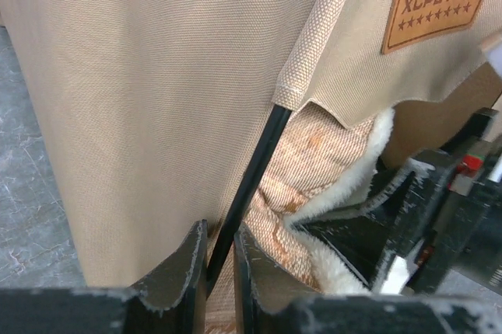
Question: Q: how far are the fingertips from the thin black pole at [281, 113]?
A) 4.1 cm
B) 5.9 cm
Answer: B

